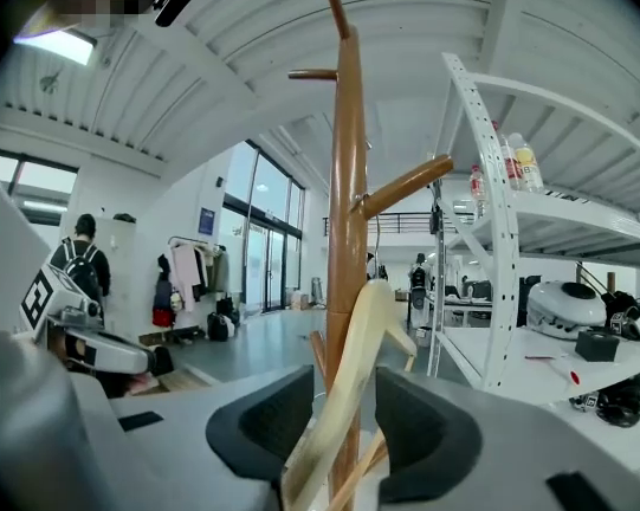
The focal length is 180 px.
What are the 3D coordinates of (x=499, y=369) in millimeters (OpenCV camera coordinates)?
(336, 207, 193)

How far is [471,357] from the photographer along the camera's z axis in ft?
1.206

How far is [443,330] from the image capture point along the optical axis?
675 mm

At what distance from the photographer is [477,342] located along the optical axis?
18.64 inches

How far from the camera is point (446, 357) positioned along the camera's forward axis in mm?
1664

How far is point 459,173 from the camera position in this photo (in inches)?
28.88

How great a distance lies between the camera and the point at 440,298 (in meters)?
0.713

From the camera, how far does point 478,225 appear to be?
0.389 meters

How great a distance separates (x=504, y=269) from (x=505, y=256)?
0.024 m

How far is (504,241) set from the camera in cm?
22.9

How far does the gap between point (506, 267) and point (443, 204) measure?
57.4 centimetres

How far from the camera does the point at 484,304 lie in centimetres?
142.3

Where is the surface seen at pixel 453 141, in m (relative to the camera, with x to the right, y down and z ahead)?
(0.530, -0.495, 0.566)

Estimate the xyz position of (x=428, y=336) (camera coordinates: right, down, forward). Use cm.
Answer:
(155.7, 114.7, 210.8)
